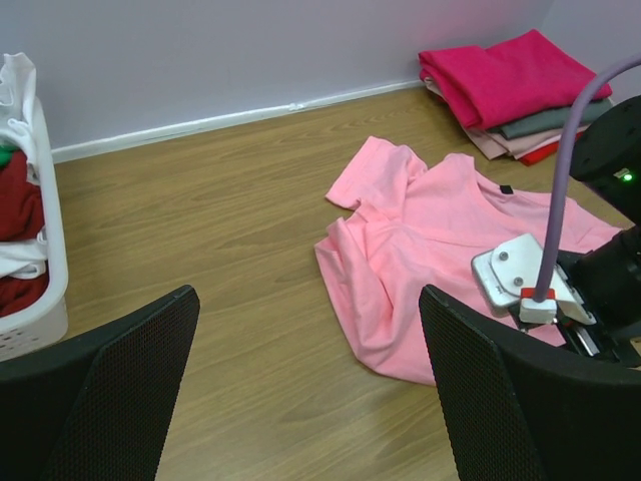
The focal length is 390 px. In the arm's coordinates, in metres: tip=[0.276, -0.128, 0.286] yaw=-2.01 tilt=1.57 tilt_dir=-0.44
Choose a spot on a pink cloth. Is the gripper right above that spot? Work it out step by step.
Pink cloth: at (417, 227)
Going straight down, the gripper lands at: (294, 455)
Error right in the image: about 0.153 m
Error up in the image: about 0.281 m
Image right, in the arm's axes = (cos(yaw), sin(yaw)) = (cos(-2.01), sin(-2.01)) = (-0.425, -0.905)
Image up, in the arm's axes = (-sin(yaw), cos(yaw)) = (0.905, -0.425)
Move = error right * image right + error up * image up = 0.153 * (-0.425, -0.905) + 0.281 * (0.905, -0.425) = (0.189, -0.258) m
Target = tip + move = (0.276, -0.128) + (0.189, -0.258) = (0.465, -0.386) m
Distance to move = sqrt(0.189^2 + (-0.258)^2) = 0.320 m
Lined up (within 0.02 m)? 0.320 >= 0.02, so no
